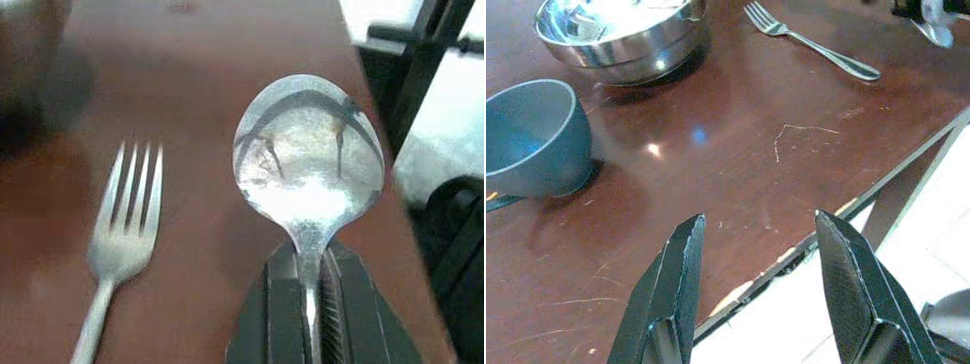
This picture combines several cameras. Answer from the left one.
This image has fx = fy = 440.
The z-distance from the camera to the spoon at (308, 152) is 12 cm.
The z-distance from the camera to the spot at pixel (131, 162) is 20 cm.
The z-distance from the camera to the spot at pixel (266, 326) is 8 cm.
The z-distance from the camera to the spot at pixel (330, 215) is 11 cm.
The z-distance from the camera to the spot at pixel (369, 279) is 9 cm.
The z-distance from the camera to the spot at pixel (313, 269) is 10 cm.
